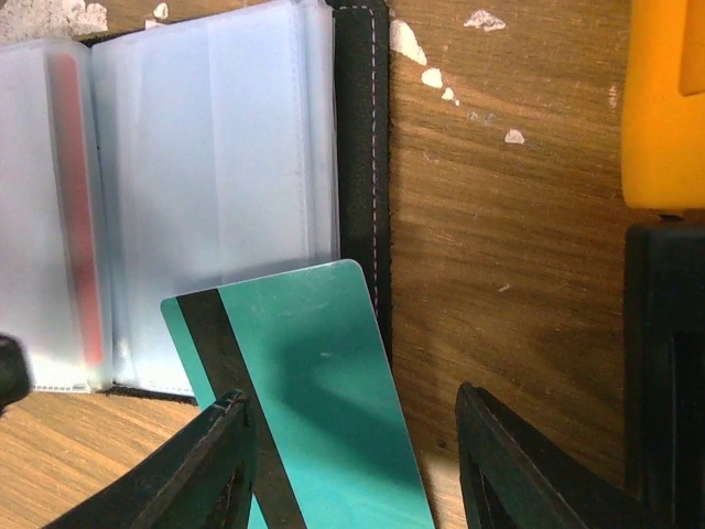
fingertips to the teal credit card:
0.02 meters
